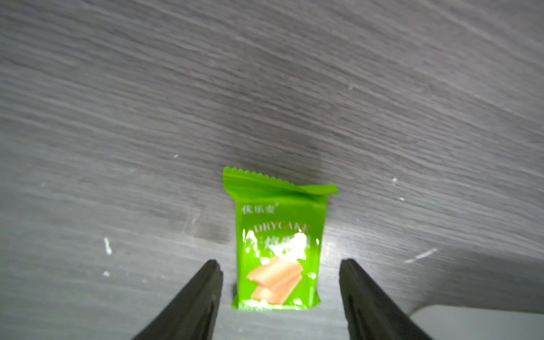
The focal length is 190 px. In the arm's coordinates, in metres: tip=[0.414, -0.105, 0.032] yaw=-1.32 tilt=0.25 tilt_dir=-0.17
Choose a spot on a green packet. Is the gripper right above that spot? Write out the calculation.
Green packet: at (280, 210)
Spot straight below the gripper: (274, 271)
Offset right in the picture ≈ 0.003 m
Offset up in the picture ≈ 0.031 m
Picture right, in the arm's axes = (cos(yaw), sin(yaw)) = (cos(-1.32), sin(-1.32)) = (0.248, -0.969)
Picture up, in the arm's axes = (-sin(yaw), cos(yaw)) = (0.969, 0.248)
Move = offset right × picture right + offset up × picture up = 0.003 × (0.248, -0.969) + 0.031 × (0.969, 0.248) = (0.031, 0.005) m
New position = tip + move = (0.414, -0.105) + (0.031, 0.005) = (0.445, -0.100) m
Length of the move = √(0.031² + 0.005²) = 0.031 m
Lined up (within 0.02 m)? 0.031 ≥ 0.02, so no
